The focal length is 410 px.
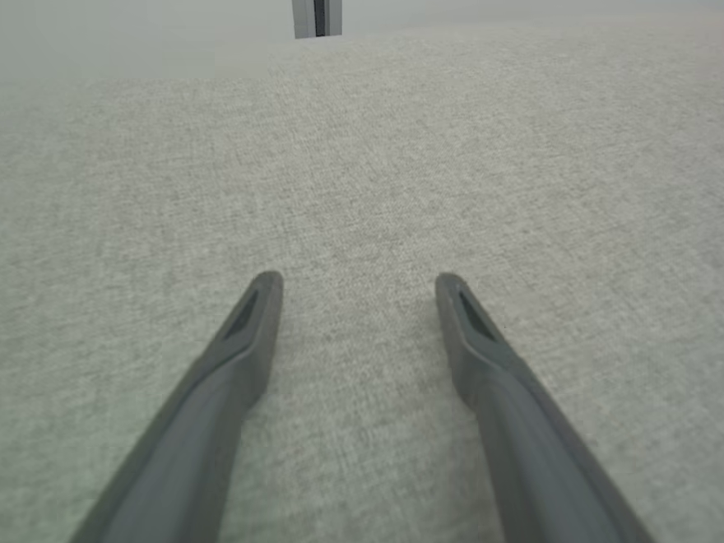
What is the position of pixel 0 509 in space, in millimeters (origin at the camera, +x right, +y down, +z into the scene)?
(-73, 48, 80)

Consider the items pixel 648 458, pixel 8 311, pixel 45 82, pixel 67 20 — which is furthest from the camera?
pixel 67 20

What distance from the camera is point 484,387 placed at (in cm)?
7.5

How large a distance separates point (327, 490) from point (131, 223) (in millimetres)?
105

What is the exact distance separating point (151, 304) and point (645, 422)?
127mm

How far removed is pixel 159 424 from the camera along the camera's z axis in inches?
2.65

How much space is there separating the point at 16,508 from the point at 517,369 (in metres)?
0.103

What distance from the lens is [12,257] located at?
0.125m

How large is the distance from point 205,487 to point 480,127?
16.0 cm

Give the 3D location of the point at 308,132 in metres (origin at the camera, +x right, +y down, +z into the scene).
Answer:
(-0.022, -0.059, 0.170)

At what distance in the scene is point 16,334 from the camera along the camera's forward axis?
0.106 m

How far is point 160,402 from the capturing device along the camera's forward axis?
9.4cm

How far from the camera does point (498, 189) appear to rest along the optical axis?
14.2 cm

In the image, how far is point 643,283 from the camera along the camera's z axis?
0.115 metres

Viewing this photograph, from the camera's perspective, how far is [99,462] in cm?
8.6

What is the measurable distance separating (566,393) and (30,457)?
0.120m

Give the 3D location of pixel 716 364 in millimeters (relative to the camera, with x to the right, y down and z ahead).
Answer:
(91, 24, 100)

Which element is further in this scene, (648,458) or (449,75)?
(449,75)

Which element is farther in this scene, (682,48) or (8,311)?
(682,48)

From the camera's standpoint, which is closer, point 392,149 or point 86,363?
point 86,363

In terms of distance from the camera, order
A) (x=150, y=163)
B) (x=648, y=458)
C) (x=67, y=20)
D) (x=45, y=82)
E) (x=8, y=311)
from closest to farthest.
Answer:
(x=648, y=458) → (x=8, y=311) → (x=150, y=163) → (x=45, y=82) → (x=67, y=20)

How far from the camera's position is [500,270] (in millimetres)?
118

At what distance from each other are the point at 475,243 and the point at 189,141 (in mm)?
124
